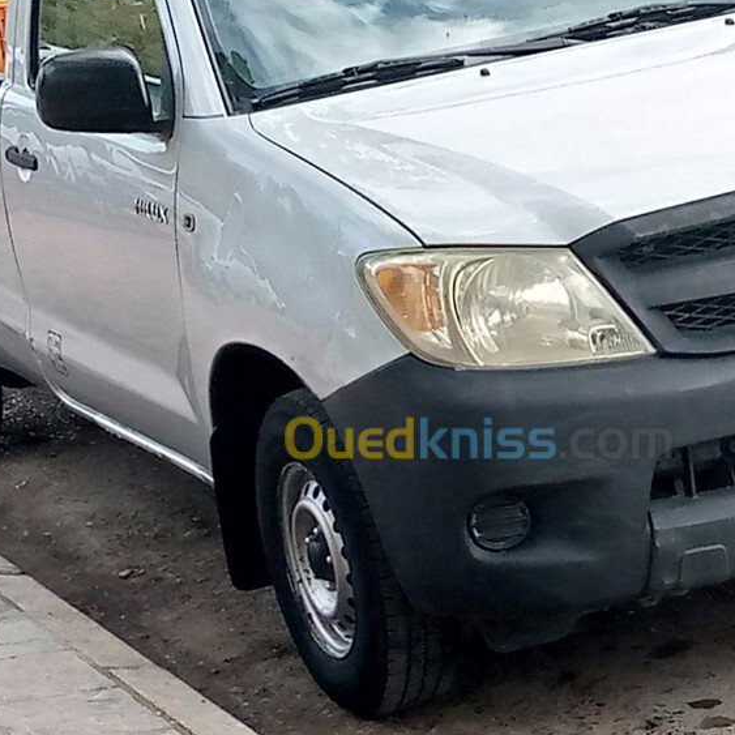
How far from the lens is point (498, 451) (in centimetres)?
433

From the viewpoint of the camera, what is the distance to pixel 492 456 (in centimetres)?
434

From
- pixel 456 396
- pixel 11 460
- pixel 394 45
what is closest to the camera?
pixel 456 396

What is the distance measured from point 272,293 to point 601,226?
29.5 inches

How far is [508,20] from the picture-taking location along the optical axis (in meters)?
5.38

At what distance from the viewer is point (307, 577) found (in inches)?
198

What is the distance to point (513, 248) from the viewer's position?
14.3ft

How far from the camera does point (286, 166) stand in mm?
4816

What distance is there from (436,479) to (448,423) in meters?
0.12

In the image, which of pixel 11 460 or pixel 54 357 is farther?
pixel 11 460

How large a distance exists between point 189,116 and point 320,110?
32cm

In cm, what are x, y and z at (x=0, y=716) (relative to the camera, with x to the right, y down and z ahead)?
(-75, 71, 490)

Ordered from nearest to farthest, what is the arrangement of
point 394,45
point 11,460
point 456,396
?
point 456,396
point 394,45
point 11,460

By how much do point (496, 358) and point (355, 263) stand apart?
1.12ft

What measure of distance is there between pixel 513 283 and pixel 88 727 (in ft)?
4.18

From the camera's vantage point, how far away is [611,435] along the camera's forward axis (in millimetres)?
4318

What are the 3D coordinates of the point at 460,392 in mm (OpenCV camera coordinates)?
(168, 45, 4333)

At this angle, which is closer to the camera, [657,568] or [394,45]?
[657,568]

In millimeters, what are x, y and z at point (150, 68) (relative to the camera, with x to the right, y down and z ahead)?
(-492, -680, 5489)

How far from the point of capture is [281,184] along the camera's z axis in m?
4.80

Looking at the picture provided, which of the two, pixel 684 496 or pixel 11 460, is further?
pixel 11 460

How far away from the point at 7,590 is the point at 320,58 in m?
1.56

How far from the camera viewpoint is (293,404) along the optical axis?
15.8ft
